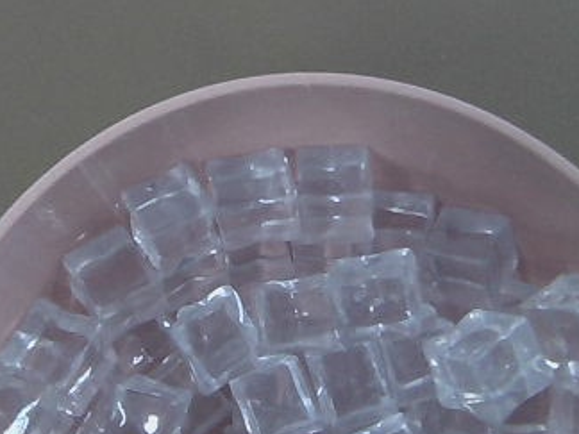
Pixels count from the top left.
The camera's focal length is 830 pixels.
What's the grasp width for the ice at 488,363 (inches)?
1.2 in
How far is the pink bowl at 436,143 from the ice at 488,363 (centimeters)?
6.0 cm
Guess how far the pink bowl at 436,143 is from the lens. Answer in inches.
8.9 in
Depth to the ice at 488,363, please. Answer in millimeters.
221 mm
